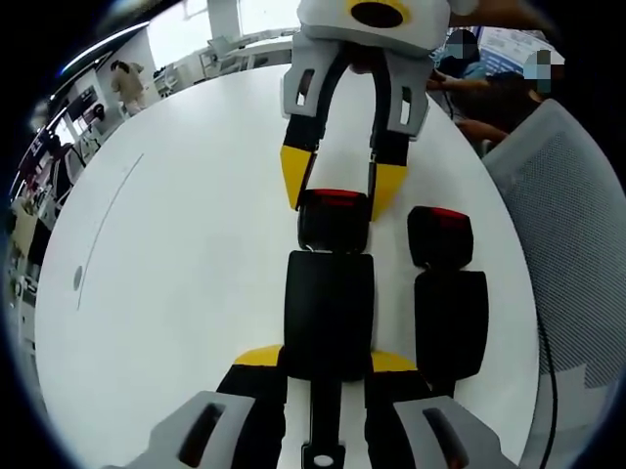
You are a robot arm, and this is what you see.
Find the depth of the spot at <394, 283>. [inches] Its depth is about 5.7 in.
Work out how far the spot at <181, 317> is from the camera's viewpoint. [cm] 13.3 cm or so.
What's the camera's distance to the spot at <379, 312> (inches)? The camera is 5.4 in from the spot at <379, 312>.
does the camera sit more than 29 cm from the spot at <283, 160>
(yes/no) No.
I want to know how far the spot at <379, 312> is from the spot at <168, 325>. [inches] Roughly 6.6 in.
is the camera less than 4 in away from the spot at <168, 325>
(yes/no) No.
